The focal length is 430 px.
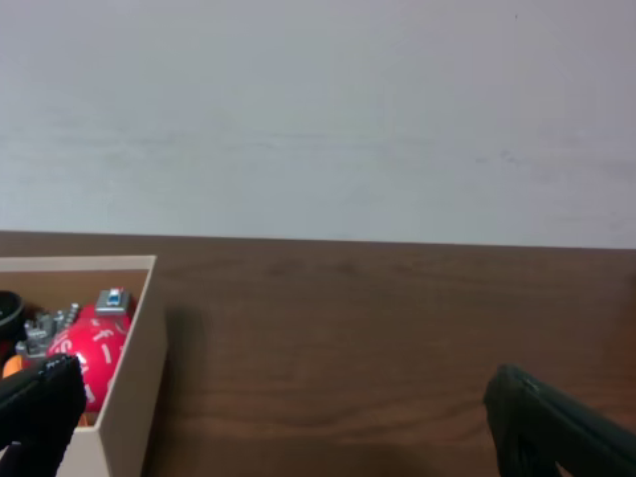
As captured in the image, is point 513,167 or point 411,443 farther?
point 513,167

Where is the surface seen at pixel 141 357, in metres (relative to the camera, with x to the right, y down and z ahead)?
(-0.127, 0.085, 0.299)

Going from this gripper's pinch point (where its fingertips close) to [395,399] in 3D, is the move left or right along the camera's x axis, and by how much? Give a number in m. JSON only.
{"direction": "right", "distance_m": 0.075}

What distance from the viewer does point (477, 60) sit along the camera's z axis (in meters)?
0.543

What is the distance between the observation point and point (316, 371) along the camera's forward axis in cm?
40.1

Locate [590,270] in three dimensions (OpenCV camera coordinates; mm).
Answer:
(369, 44, 616)

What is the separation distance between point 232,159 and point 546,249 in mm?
480

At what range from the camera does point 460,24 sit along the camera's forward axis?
0.521 m

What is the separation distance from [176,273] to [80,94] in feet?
0.858

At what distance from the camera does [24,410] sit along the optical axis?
0.073 metres

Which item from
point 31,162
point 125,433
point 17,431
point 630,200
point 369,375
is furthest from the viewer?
point 630,200

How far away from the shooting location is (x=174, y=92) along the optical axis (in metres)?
0.531

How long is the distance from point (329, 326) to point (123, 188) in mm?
351

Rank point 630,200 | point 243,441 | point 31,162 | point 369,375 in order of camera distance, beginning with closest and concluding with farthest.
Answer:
point 243,441, point 369,375, point 31,162, point 630,200

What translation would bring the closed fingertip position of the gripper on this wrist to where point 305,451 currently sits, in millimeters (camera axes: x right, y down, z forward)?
(-1, 126, 229)

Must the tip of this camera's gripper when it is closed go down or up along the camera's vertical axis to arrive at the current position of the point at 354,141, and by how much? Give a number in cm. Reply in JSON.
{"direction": "up", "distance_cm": 16.4}

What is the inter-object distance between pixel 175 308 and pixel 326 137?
29.0 centimetres

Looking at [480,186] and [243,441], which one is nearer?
[243,441]

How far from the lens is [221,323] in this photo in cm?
45.2

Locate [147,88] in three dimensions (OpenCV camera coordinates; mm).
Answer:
(-216, -191, 527)

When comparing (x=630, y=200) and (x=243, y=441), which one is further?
(x=630, y=200)

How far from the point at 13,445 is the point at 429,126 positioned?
0.573 meters

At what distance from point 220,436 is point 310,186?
361mm

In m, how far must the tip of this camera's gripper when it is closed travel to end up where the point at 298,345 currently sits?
0.345

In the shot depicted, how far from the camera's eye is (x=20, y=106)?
52.4cm

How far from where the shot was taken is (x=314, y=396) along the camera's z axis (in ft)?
1.223

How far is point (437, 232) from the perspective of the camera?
0.651m
